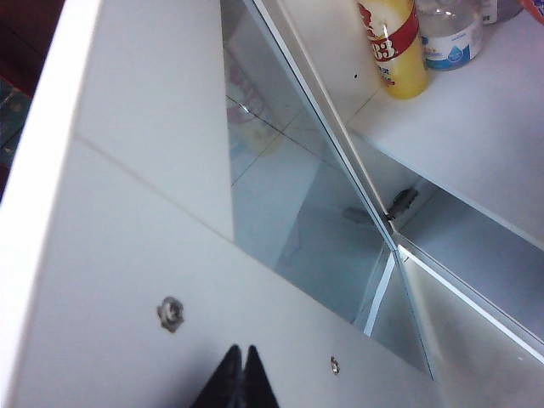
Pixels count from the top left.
pixel column 218, row 386 camera distance:
79 millimetres
range to pixel column 238, row 373:
83 millimetres
lens-to-pixel column 237, row 373 distance:
83 millimetres
distance from pixel column 218, row 386 to pixel column 238, row 373:
5 millimetres
